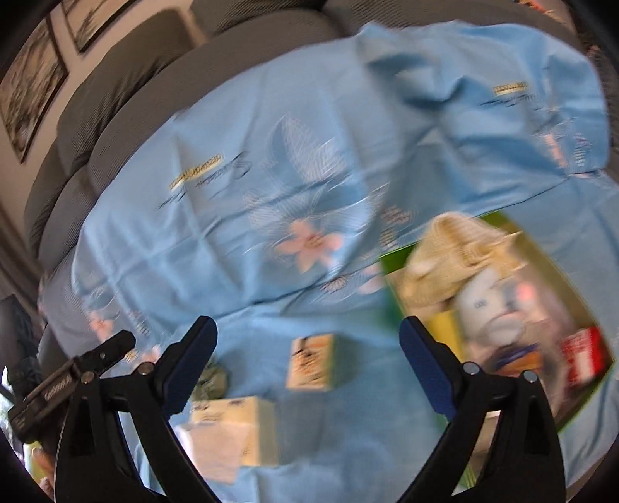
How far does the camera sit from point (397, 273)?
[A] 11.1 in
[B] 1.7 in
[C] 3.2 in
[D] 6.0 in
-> A
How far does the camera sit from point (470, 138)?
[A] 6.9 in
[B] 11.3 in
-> B
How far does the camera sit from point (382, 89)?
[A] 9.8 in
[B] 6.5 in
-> A
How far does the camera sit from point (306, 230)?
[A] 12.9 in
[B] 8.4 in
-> A
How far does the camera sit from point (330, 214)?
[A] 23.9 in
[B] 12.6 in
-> B
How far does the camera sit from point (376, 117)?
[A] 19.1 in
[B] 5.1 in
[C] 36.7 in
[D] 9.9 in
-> D
